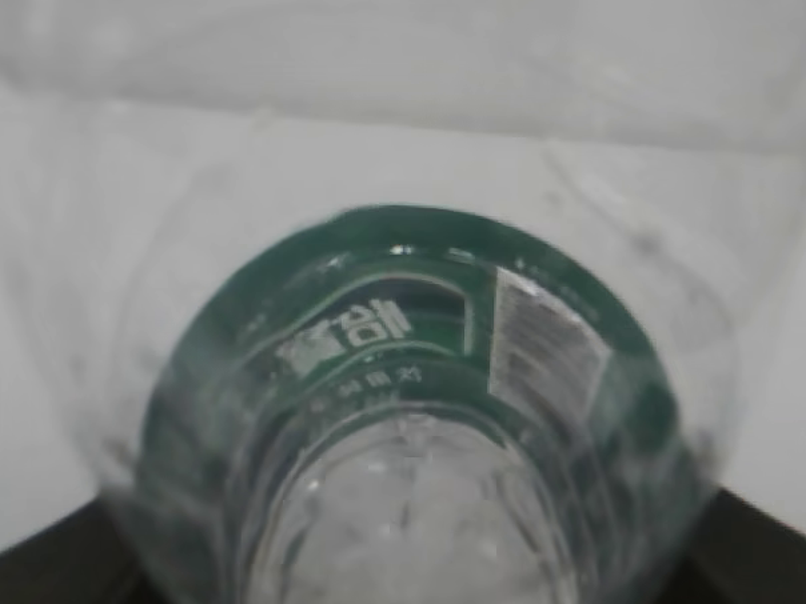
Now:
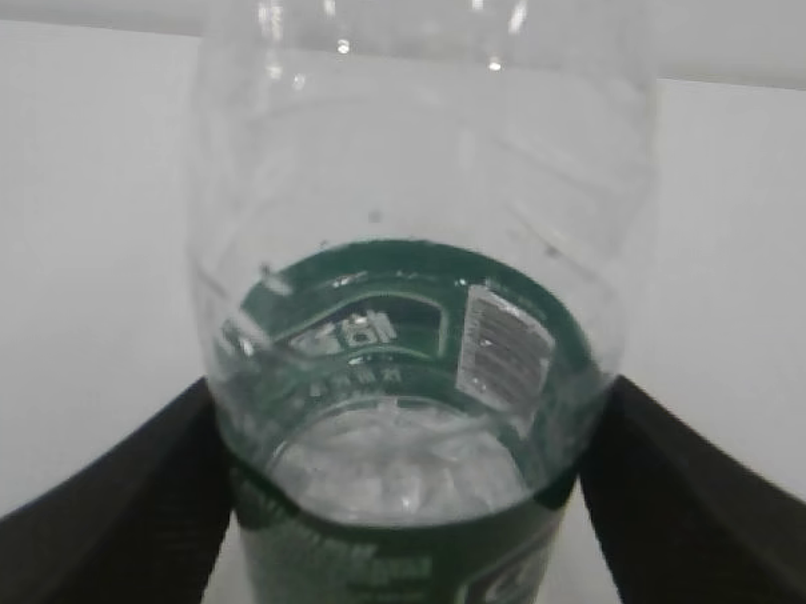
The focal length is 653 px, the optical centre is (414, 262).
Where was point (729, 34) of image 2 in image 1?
[717, 98]
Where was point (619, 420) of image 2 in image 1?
on the gripper
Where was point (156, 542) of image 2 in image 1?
on the gripper
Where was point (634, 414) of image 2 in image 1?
on the gripper
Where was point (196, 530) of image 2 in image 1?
on the gripper
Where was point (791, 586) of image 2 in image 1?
on the gripper
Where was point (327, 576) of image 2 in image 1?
out of view
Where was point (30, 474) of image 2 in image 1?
out of view
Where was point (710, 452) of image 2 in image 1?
on the gripper
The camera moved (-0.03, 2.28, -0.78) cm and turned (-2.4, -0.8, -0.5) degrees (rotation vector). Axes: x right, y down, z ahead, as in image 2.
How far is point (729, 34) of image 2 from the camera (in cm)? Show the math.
Same point in image 1: (717, 98)
Lens distortion: small
Without the rotation = (717, 98) rotated by (2.4, 0.8, 0.5) degrees = (733, 70)
Shift in y = 70 - 34 = 36 px
Pixels from centre = 70 - 262 = -192 px
Depth = (focal length * move down - pixels from centre * move ahead) / shift = (653 * 2.28 - (-192) * (-0.78)) / 36 = (1488.84 - 149.76) / 36 = 1339.08 / 36 = 37.2 cm
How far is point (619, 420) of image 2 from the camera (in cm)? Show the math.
Same point in image 1: it moves with the camera, so can't triangulate
Depth by eye ≈ 10.2 cm
